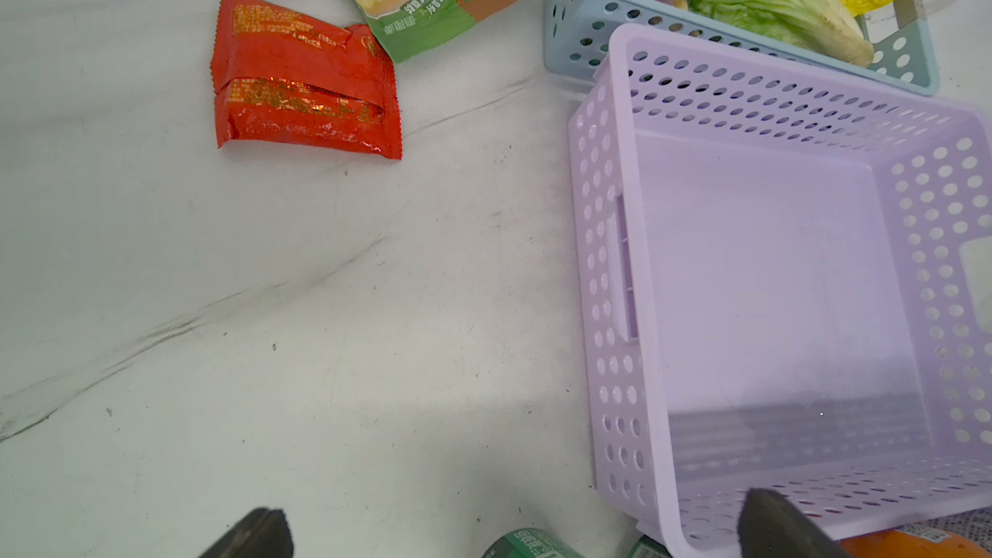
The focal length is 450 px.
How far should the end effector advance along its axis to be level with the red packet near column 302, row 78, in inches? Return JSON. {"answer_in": 7.8}
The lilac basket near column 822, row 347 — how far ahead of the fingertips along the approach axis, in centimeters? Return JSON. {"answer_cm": 22.6}
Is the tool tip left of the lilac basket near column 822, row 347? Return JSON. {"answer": true}
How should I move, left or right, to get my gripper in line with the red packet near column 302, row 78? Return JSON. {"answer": "left"}
